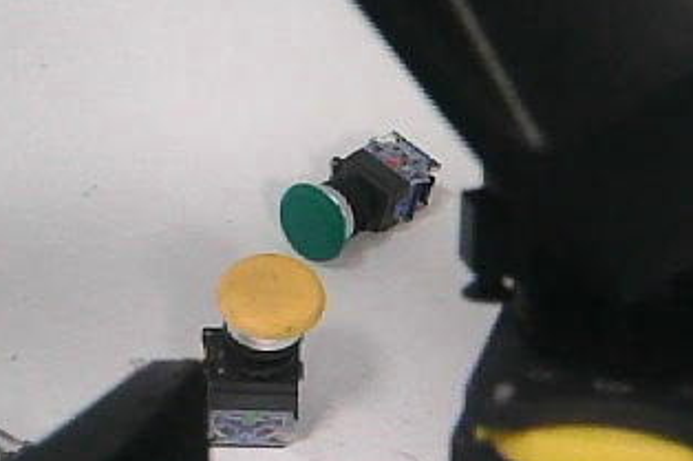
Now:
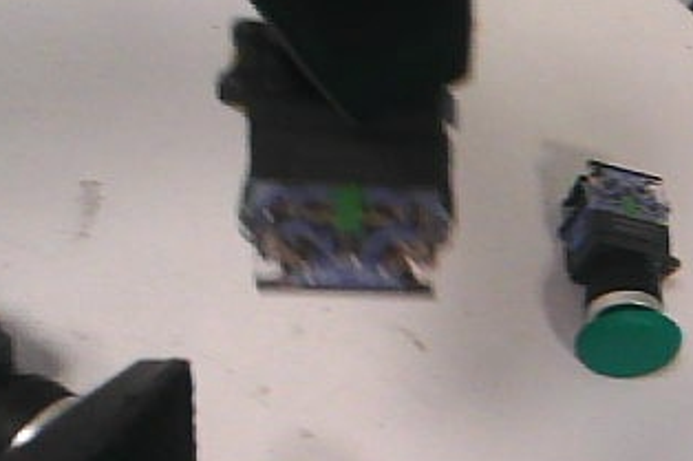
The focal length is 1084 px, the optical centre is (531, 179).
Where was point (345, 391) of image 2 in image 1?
out of view
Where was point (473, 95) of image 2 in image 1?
[451, 253]
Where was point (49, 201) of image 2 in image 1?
[104, 378]
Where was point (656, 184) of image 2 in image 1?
hidden
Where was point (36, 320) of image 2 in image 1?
out of view
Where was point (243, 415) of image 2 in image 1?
out of view
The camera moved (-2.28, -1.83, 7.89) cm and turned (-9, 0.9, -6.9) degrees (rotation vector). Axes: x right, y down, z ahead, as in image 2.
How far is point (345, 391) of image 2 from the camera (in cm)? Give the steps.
Match in image 1: out of view, so can't triangulate
Depth by eye ≈ 36.5 cm
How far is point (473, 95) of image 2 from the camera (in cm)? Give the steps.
Match in image 1: (451, 253)
Lens distortion: small
Without the rotation = (451, 253) rotated by (9, -0.9, 6.9) degrees = (436, 72)
Shift in x = 436 − 473 = -37 px
Pixels from centre = 436 − 531 = -95 px
Depth = (focal length × move right − pixels from centre × move ahead) / shift = (1084 × (-2.28) − (-95) × 7.89) / (-37) = (-2471.52 − (-749.55)) / (-37) = -1721.97 / (-37) = 46.5 cm
